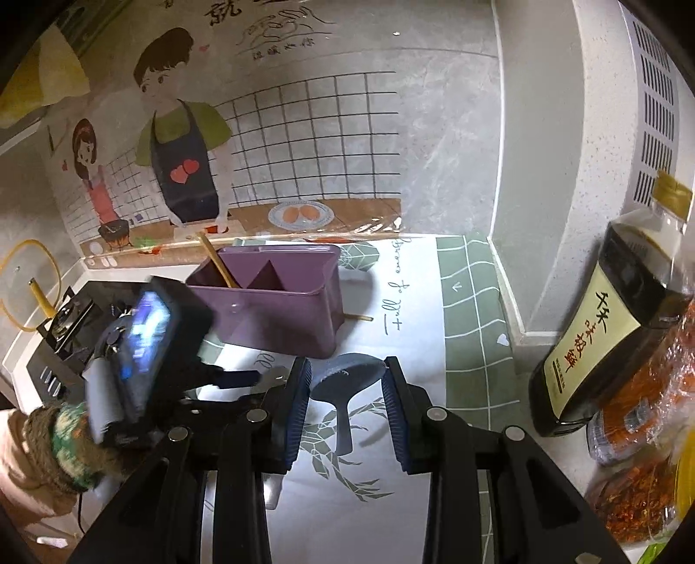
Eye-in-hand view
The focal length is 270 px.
1. what is distance of the surface at 202,122 to the camera
[1] 589 millimetres
[2] 186 millimetres
[3] 331 millimetres
[3]
2. Work out how much farther the surface at 234,165 lies from the camera than the surface at 562,260 does.
[1] 204 millimetres
[2] 116 millimetres
[1]
3. From the camera's point of view, which is nearer: the surface at 548,286 or the surface at 272,96?
[1] the surface at 272,96
[2] the surface at 548,286
[2]
4. Is the surface at 413,75 or is the surface at 365,168 the farther one from the camera?
[1] the surface at 365,168
[2] the surface at 413,75
[1]
5. If I drew a straight line from the surface at 548,286 to the surface at 562,260, how long would it be?
[1] 9 millimetres
[2] 21 millimetres
[3] 31 millimetres
[4] 13 millimetres
[3]
6. If you stretched a string from the surface at 365,168 straight to the surface at 272,96, how long would it be?
[1] 178 millimetres
[2] 480 millimetres
[3] 292 millimetres
[4] 787 millimetres
[1]
